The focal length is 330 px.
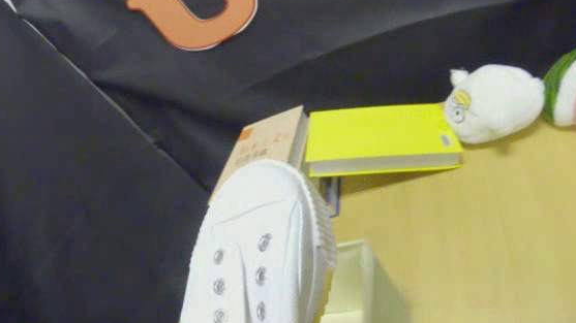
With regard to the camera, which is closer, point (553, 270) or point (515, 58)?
point (553, 270)

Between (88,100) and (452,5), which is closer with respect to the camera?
(452,5)

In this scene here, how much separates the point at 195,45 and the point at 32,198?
0.630 meters

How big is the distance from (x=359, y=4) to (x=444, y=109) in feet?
1.095

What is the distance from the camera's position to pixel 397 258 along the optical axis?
0.453 metres

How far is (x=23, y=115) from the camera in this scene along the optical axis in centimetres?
70.6

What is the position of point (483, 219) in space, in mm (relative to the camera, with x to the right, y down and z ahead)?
(289, 85, 423)

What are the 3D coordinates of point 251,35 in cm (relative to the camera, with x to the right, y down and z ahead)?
(-8.6, -36.5, 77.2)

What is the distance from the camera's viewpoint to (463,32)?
63.5cm

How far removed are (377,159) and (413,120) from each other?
135 mm

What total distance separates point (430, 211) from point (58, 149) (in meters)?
0.920

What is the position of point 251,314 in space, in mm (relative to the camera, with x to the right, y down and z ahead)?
(-16, 76, 130)

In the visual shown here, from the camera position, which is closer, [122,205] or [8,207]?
[8,207]

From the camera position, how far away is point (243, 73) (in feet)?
2.770

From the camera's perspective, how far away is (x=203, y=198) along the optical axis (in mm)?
1072

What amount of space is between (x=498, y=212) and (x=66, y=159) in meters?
0.999

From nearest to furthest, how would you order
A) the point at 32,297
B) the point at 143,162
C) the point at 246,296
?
the point at 246,296 < the point at 32,297 < the point at 143,162

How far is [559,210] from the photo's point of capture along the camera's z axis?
1.148 ft

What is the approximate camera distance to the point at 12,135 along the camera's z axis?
0.673 meters

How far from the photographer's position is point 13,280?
0.576 m

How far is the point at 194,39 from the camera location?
80.4cm

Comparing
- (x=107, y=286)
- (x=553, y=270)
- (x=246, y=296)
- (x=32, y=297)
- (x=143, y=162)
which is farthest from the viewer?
(x=143, y=162)

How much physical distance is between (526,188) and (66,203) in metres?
1.024
